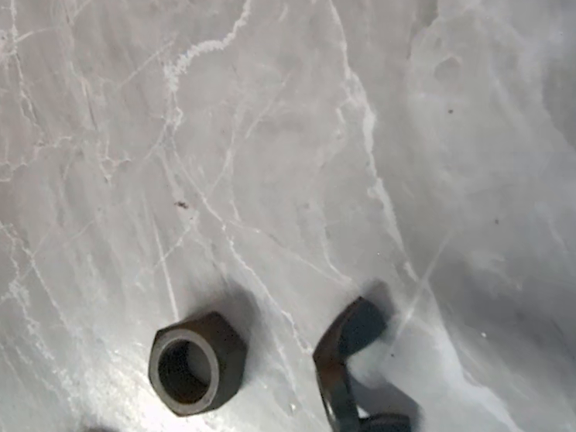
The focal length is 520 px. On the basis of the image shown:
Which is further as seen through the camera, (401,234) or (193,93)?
(193,93)

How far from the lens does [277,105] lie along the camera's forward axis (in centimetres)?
14.5

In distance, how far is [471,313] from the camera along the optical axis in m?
0.127

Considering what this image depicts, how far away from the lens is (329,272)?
141 millimetres

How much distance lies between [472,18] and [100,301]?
13.5 cm

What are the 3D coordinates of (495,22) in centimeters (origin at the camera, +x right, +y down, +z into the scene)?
(5.1, -4.4, 12.2)

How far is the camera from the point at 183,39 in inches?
6.14

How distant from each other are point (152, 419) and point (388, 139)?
10.7cm

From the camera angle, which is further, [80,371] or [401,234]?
[80,371]

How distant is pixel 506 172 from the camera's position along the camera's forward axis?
12.3 centimetres

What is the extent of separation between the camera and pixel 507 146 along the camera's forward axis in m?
0.123

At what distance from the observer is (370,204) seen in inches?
5.36

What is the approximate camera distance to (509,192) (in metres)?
0.123

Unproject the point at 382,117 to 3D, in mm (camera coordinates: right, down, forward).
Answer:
(25, -24, 134)

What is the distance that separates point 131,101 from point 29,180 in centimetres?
4.7

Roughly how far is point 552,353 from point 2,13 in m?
0.195

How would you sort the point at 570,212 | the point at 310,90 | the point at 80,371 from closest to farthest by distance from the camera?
1. the point at 570,212
2. the point at 310,90
3. the point at 80,371
